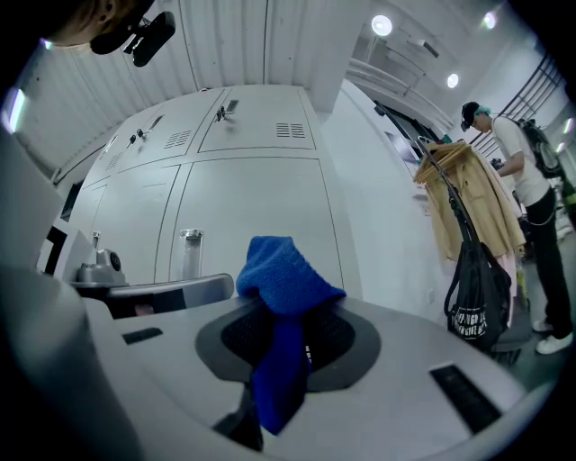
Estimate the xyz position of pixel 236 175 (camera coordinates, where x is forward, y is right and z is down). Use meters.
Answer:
(0.231, -0.097, -0.095)

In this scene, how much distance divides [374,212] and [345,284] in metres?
0.78

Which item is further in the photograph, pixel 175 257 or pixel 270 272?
pixel 175 257

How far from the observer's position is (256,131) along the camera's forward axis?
11.03 inches

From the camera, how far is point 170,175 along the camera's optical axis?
0.718ft

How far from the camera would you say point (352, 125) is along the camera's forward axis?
114.9cm

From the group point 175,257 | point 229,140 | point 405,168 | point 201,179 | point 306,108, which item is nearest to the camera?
point 175,257

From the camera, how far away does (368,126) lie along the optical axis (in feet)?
3.93

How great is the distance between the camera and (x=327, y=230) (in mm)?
212

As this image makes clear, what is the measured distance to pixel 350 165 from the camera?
2.993 feet

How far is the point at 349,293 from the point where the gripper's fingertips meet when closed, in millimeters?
131

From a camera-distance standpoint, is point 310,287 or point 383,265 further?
point 383,265

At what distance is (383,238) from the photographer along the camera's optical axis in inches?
28.92

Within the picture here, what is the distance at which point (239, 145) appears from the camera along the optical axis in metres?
0.26

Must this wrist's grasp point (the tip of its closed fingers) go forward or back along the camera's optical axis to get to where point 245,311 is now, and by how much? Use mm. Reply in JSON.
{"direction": "back", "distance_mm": 40}

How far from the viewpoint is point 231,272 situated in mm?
176

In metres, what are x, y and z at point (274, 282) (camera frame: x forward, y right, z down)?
(0.081, -0.009, 0.034)

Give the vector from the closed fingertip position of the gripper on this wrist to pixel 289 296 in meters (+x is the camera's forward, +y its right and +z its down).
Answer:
(-0.030, 0.007, -0.011)

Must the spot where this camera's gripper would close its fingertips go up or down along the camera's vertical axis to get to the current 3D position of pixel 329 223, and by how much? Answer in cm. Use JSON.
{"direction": "up", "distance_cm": 5.9}

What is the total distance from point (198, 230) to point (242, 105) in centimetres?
40.8

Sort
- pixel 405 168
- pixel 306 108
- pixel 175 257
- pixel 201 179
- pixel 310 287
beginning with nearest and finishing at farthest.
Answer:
1. pixel 310 287
2. pixel 175 257
3. pixel 201 179
4. pixel 306 108
5. pixel 405 168

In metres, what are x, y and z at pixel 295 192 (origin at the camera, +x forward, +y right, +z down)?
(0.230, 0.011, -0.060)

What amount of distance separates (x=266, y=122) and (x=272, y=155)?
5.38 inches

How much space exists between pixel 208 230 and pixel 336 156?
1.03 metres

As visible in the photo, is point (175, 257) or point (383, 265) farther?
point (383, 265)

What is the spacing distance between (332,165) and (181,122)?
0.46m
